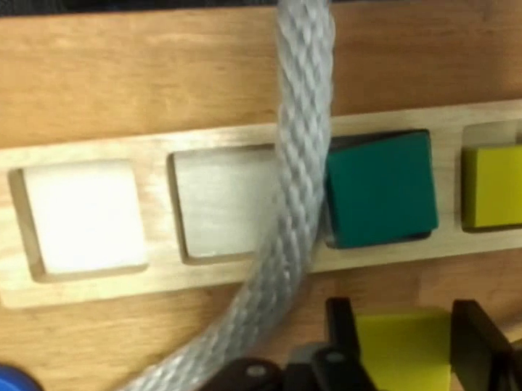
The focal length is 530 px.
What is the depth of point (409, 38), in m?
0.19
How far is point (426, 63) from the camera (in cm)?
18.9
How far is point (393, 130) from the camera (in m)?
0.18
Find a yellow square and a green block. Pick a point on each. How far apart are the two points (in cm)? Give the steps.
Yellow square: pixel (510, 178), depth ≈ 18.6 cm
Green block: pixel (381, 183), depth ≈ 17.3 cm
Gap in the image plane ≈ 4.7 cm
Depth gap = 18.6 - 17.3 = 1.3 cm
Distance = √(gap in the image plane² + depth gap²) = √(4.7² + 1.3²) = 4.9 cm
